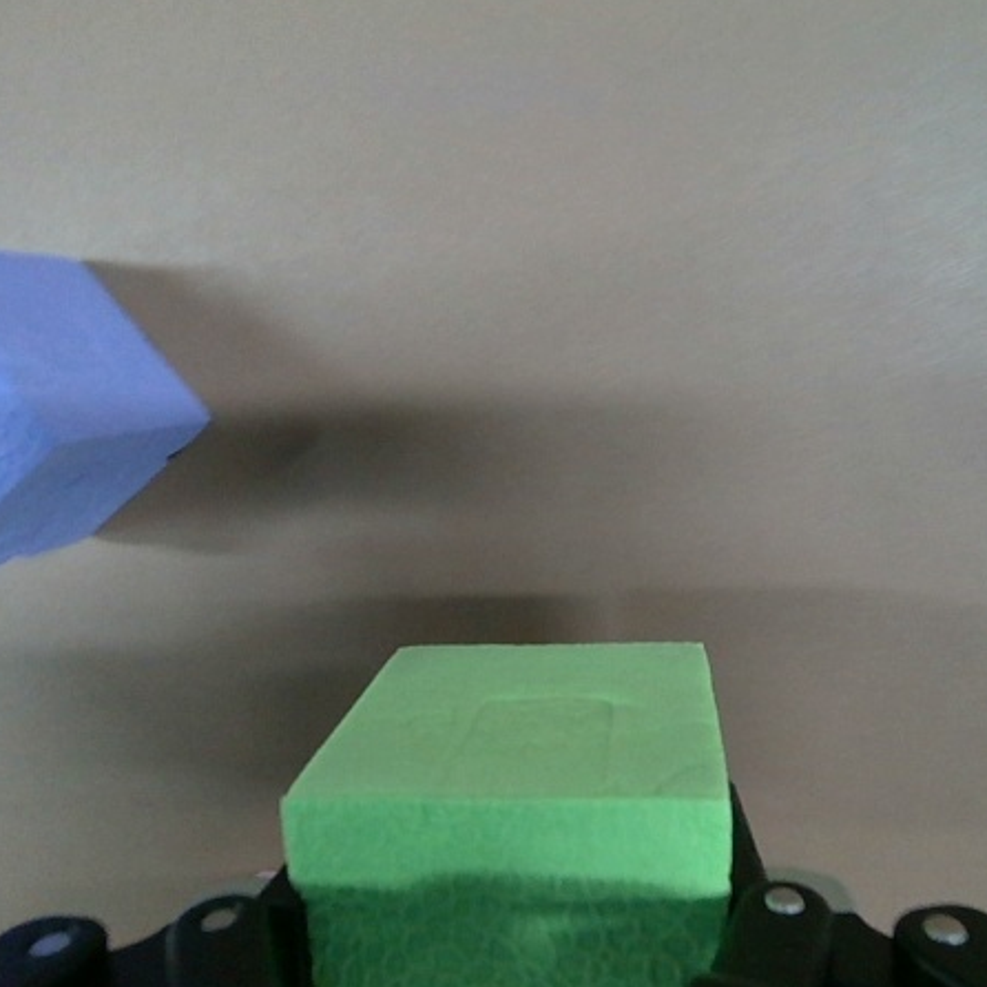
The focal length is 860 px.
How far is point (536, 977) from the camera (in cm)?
11.4
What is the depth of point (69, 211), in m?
0.238
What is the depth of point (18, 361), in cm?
19.2
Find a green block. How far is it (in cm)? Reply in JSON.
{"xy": [510, 830], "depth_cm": 11.1}
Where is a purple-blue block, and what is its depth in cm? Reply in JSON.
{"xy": [32, 410], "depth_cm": 18.5}
